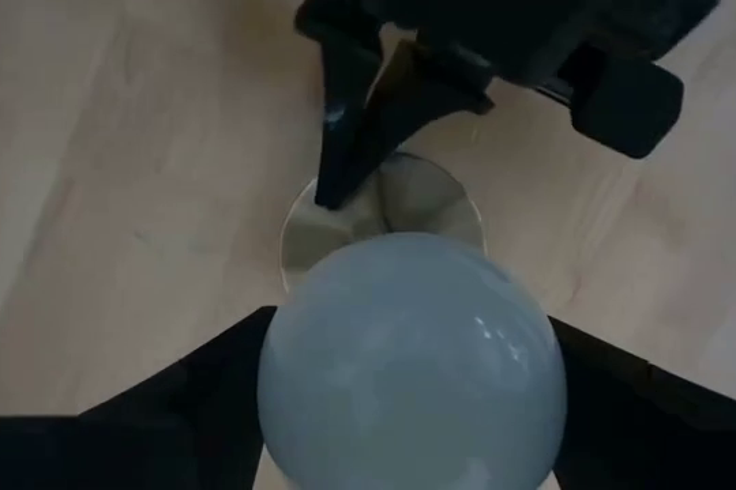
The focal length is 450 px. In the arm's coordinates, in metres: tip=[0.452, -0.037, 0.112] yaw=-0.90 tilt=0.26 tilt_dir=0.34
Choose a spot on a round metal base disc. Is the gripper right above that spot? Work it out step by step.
Round metal base disc: at (412, 198)
Going straight down, the gripper lands at: (394, 322)
Error right in the picture ~ 0.028 m
Error up in the picture ~ 0.030 m
Picture right, in the arm's axes = (cos(yaw), sin(yaw)) = (cos(-0.90), sin(-0.90)) = (0.622, -0.783)
Picture up, in the arm's axes = (-sin(yaw), cos(yaw)) = (0.783, 0.622)
Move = error right * picture right + error up * picture up = 0.028 * (0.622, -0.783) + 0.030 * (0.783, 0.622) = (0.041, -0.003) m
New position = tip + move = (0.452, -0.037) + (0.041, -0.003) = (0.493, -0.040) m
Distance to move = sqrt(0.041**2 + (-0.003)**2) = 0.041 m
Lined up (within 0.02 m)? 0.041 >= 0.02, so no
